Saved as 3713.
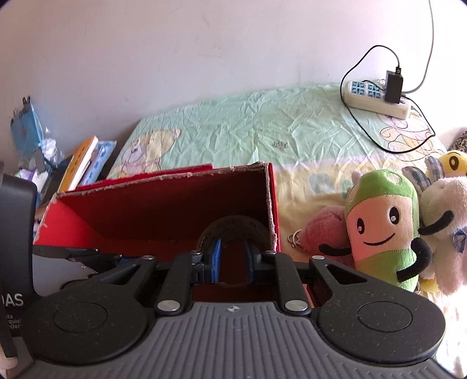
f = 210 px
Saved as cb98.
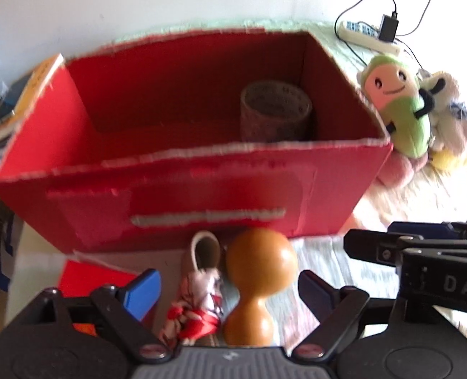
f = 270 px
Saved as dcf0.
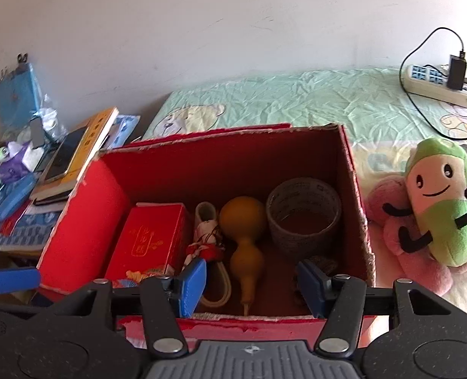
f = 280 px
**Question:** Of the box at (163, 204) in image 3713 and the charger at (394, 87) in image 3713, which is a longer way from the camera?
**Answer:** charger

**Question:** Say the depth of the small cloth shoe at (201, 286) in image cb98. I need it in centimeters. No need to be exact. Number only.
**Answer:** 19

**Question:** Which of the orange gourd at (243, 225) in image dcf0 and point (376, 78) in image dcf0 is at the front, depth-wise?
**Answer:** orange gourd at (243, 225) in image dcf0

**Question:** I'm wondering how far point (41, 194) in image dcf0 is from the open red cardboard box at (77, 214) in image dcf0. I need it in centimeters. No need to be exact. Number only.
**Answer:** 34

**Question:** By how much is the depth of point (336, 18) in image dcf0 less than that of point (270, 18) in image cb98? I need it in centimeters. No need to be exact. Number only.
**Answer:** 8

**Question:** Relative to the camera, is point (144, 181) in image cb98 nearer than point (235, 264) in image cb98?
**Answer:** Yes.

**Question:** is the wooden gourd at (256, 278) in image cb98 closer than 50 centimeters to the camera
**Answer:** Yes.

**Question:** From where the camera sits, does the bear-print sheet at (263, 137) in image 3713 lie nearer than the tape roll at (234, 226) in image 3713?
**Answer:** No.

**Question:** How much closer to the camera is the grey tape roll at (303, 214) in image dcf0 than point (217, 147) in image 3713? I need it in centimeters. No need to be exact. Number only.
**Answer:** 7

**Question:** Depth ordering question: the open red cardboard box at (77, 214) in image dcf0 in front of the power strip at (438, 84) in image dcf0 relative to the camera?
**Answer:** Yes.

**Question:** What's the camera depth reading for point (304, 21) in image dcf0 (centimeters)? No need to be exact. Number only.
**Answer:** 55

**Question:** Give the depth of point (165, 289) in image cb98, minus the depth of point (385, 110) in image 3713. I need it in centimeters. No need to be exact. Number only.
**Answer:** -16

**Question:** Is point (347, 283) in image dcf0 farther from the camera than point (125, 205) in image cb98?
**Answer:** No.

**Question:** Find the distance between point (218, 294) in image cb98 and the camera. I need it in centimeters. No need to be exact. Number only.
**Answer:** 19

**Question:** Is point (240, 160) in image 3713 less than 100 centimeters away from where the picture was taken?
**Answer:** Yes.

